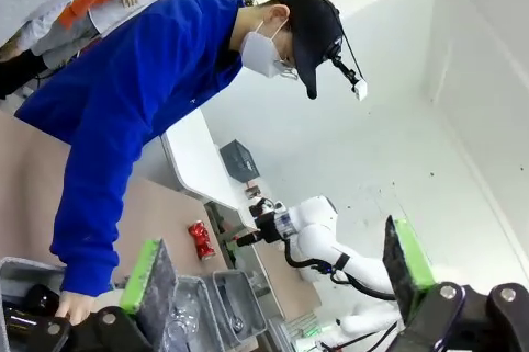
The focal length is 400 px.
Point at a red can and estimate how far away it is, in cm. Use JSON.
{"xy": [198, 230], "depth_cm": 127.2}
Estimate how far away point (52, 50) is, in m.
1.530
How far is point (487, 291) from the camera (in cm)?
308.1
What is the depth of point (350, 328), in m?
2.129
